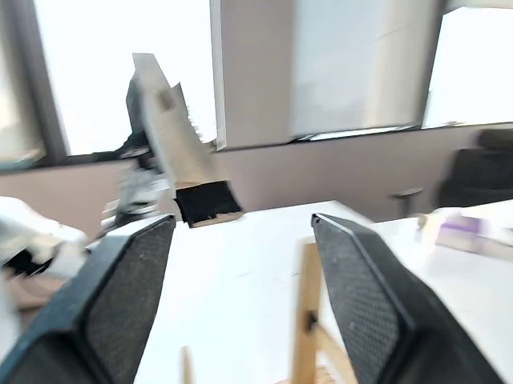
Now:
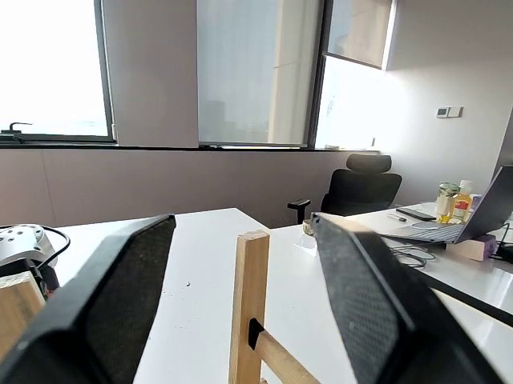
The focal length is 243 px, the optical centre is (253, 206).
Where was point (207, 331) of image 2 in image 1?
[326, 314]
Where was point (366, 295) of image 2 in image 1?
on the gripper
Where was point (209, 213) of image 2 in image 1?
[310, 207]
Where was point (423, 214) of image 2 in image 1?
out of view
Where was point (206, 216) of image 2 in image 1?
[307, 210]
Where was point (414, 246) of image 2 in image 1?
out of view
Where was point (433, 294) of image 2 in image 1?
on the gripper
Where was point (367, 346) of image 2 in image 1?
on the gripper
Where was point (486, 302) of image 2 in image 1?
out of view
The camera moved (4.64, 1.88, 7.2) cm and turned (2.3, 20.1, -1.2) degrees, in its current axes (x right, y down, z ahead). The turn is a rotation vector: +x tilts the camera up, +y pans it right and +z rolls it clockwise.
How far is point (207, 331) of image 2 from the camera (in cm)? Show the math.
In image 1: (326, 314)
Lens distortion: small
With the camera's turn undone = (326, 314) rotated by (-2.3, -20.1, 1.2) degrees = (237, 322)
Shift in x = 237 - 207 = 30 px
Pixels from centre = 237 - 253 = -16 px
Depth = (focal length * move right - pixels from centre * move ahead) / shift = (243 * 4.64 - (-16) * 7.2) / 30 = (1127.52 - (-115.2)) / 30 = 1242.72 / 30 = 41.4 cm
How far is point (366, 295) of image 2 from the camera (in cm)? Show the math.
In image 1: it moves with the camera, so can't triangulate
Depth by eye ≈ 6.4 cm
